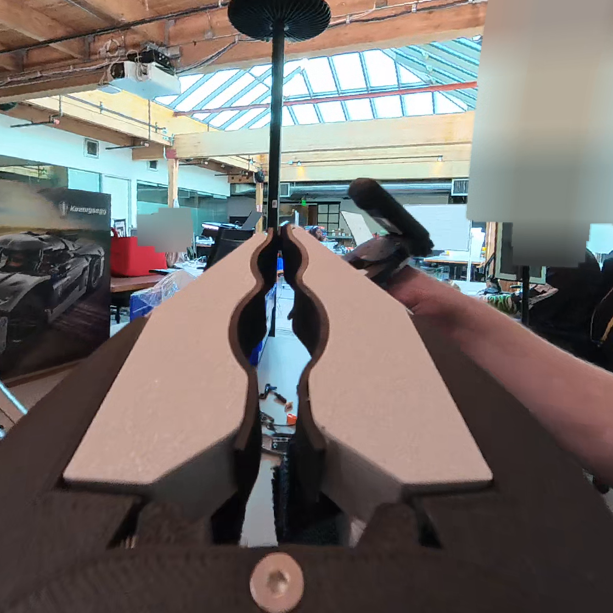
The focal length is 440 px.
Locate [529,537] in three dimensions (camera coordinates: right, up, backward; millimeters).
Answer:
(28, -29, -61)

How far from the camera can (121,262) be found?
2783 mm

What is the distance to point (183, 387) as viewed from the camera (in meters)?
0.078

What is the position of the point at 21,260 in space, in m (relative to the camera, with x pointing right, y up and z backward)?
(-0.384, 0.063, -0.562)

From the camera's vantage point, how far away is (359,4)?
4027 millimetres

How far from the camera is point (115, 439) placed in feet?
0.226

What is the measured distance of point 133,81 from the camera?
4396 mm

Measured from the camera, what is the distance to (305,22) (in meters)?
1.676

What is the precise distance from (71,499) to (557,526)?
0.066m

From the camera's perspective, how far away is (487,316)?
1.599ft

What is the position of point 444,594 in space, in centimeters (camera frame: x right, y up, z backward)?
(1.5, -3.1, -5.2)

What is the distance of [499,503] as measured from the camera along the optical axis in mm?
65

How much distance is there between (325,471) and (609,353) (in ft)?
7.597

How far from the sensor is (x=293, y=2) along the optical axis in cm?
155.1
